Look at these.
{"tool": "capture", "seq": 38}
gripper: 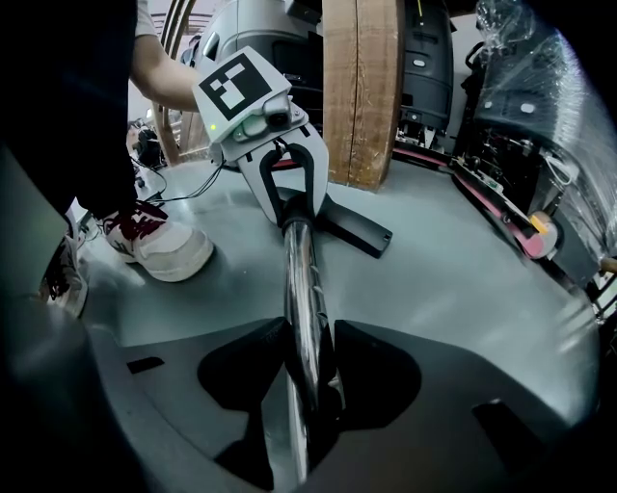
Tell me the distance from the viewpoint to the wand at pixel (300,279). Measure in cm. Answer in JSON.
{"estimate_cm": 11.4}
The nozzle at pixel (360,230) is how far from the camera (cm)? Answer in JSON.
{"estimate_cm": 19.6}
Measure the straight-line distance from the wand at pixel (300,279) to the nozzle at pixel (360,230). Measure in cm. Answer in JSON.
{"estimate_cm": 12.3}
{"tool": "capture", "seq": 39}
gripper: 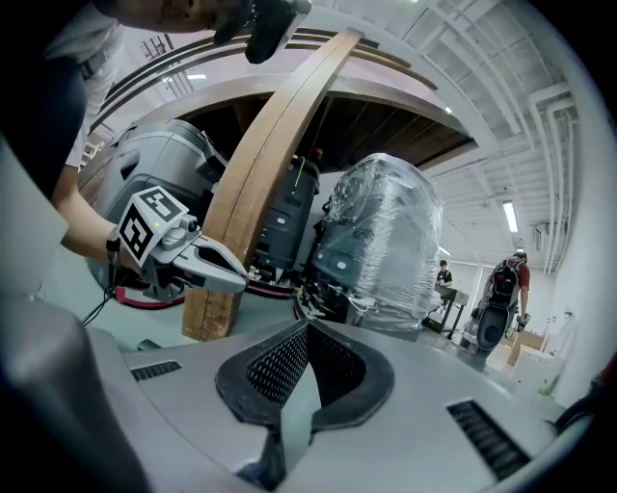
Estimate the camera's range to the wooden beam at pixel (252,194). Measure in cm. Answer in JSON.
{"estimate_cm": 38.3}
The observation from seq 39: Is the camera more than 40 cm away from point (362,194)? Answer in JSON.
{"estimate": true}
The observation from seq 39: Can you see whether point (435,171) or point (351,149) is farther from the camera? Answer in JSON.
{"estimate": "point (435,171)"}
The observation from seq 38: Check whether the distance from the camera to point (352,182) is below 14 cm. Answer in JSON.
{"estimate": false}
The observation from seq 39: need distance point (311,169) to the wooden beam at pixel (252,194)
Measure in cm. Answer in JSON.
{"estimate_cm": 78.3}
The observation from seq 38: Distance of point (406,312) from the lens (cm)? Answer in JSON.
{"estimate_cm": 13.8}
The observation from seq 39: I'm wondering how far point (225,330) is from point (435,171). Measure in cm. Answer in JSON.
{"estimate_cm": 322.2}
